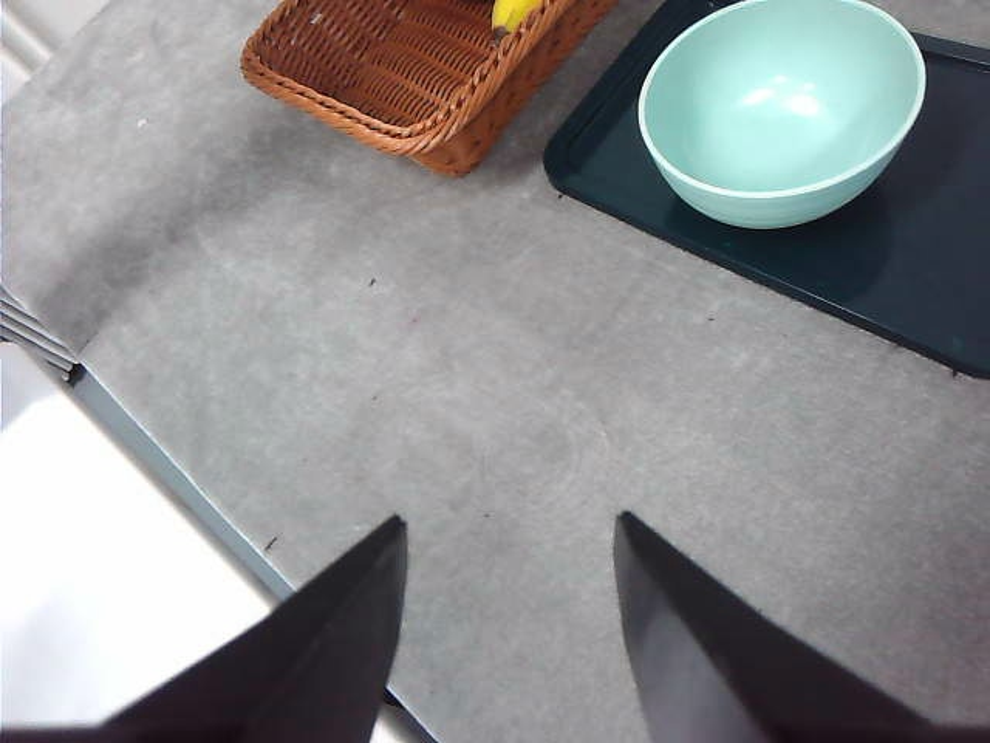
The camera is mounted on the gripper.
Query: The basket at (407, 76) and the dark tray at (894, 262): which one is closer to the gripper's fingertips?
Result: the dark tray
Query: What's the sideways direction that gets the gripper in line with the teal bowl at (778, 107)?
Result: right
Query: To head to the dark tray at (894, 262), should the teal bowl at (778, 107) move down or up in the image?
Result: down
